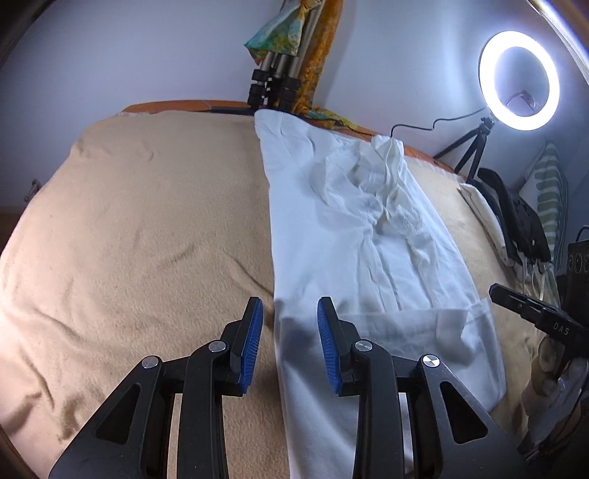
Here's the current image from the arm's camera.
Query: Give the pixel coordinates of the beige blanket.
Result: (129, 221)
Query: Which of the point at (192, 118) or the point at (459, 157) is the shorter distance from the camera?
Result: The point at (192, 118)
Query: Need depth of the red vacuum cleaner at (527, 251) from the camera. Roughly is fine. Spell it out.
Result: No red vacuum cleaner in view
Query: Tell which is farther away: the point at (292, 293) or the white garment at (350, 228).
Result: The white garment at (350, 228)
